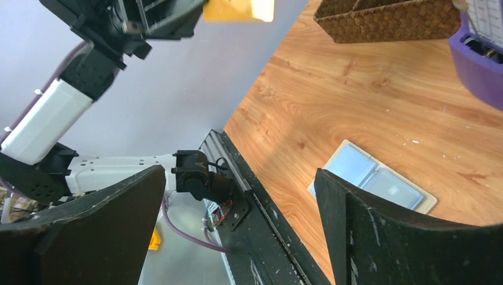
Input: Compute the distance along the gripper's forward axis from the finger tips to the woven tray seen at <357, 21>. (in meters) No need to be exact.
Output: 0.34 m
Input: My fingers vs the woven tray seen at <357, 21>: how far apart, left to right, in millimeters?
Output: right 187 mm
